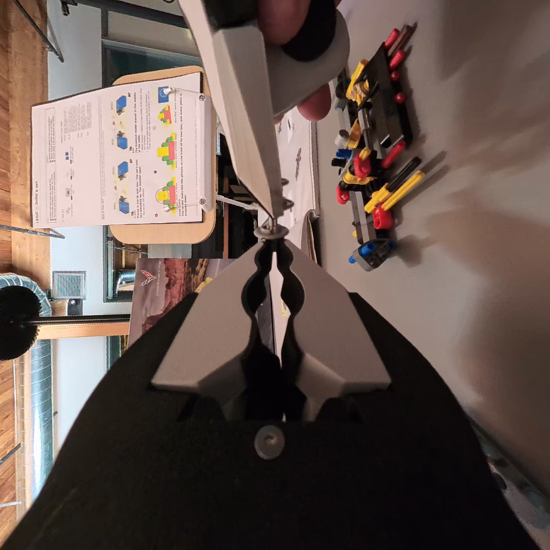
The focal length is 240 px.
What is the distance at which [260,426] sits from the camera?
0.173 ft

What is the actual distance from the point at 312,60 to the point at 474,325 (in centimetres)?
12.2

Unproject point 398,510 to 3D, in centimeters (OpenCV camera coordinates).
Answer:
(2.1, 4.0, 4.2)

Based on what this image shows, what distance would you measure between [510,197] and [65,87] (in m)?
5.036

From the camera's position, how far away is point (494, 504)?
0.046 m

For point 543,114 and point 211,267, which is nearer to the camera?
point 543,114

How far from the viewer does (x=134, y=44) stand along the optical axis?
3482 mm

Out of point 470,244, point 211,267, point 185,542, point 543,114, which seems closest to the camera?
point 185,542

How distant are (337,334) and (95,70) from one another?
5.062 m

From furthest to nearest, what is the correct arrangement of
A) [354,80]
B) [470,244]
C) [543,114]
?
1. [354,80]
2. [470,244]
3. [543,114]

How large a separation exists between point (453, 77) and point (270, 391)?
0.154 metres

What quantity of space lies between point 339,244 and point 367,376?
0.535 feet

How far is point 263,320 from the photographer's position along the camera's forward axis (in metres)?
0.482

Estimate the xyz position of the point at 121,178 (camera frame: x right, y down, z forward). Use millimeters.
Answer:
(-319, -201, 505)

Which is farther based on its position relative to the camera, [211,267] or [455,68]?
[211,267]

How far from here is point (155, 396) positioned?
0.062 metres

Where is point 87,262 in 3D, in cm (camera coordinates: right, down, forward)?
(-270.2, -17.8, 349.4)

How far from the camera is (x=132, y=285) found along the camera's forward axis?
433.1cm

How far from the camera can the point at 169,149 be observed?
481 millimetres

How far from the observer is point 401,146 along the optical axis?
129 mm

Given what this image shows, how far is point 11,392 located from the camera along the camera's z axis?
328.2 cm

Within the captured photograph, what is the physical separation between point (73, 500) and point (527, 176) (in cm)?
14.8

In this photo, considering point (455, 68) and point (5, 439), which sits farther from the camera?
point (5, 439)
